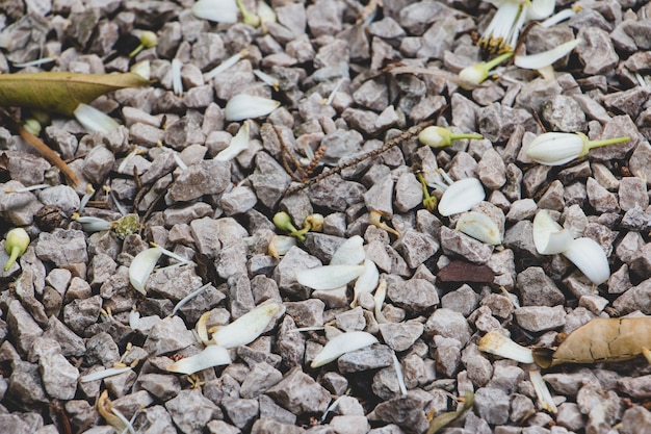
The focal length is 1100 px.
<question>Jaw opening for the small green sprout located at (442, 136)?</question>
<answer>I'd estimate 7 mm.</answer>
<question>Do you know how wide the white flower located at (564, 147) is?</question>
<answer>It's about 10 mm across.</answer>
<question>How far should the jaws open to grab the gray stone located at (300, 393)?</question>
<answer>About 13 mm across.</answer>
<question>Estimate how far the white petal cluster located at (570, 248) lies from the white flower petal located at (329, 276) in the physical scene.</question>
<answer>Around 83 mm, point to point.</answer>
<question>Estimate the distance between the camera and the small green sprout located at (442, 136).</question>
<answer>Around 407 mm.</answer>
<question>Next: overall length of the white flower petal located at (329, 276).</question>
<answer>I'd say 23 mm.</answer>
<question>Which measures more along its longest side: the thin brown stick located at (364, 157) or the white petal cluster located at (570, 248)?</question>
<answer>That would be the thin brown stick.</answer>
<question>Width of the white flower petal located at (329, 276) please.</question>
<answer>The white flower petal located at (329, 276): about 8 mm.</answer>
